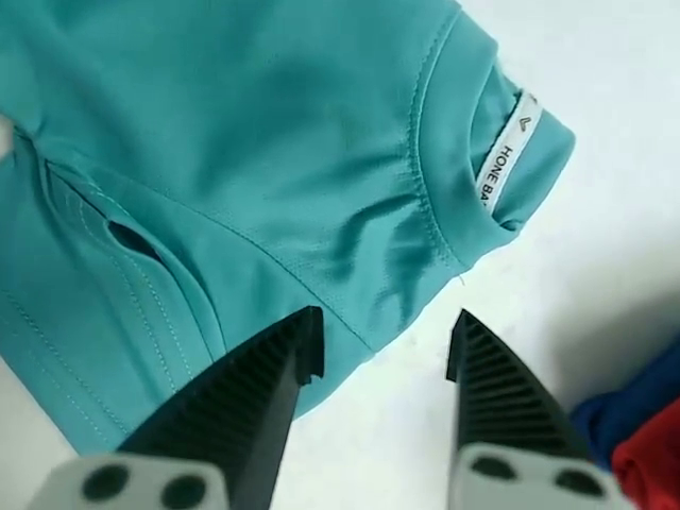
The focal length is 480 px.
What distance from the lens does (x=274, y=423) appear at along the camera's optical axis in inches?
3.91

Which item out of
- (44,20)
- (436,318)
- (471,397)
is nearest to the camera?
(471,397)

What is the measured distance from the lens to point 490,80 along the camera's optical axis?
0.557 ft

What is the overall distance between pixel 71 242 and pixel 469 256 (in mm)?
142

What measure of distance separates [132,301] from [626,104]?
0.22 m

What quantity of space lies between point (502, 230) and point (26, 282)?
16.8 cm

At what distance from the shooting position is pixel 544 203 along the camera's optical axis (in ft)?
0.69

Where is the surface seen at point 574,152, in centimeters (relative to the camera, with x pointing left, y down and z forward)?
(-9.8, -4.5, 21.1)

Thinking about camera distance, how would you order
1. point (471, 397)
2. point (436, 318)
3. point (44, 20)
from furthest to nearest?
1. point (436, 318)
2. point (44, 20)
3. point (471, 397)

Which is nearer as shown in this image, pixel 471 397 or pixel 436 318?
pixel 471 397

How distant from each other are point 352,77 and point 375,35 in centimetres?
1.6

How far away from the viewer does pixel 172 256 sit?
0.17 m

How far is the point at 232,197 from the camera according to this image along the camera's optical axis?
0.17 metres

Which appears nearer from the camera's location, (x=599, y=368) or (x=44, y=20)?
(x=44, y=20)

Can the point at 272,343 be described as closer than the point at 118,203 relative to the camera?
Yes

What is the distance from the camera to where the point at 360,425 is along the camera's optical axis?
0.20 m

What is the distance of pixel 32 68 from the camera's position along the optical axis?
0.16 metres

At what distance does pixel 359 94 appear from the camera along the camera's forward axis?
0.17m

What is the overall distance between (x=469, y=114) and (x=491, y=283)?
0.07m

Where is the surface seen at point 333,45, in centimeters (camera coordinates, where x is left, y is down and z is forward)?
(0.6, -7.5, 17.2)

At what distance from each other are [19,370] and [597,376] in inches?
9.32

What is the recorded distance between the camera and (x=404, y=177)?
17.7 centimetres

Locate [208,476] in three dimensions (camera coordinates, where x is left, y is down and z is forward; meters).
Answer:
(0.021, 0.033, 0.073)
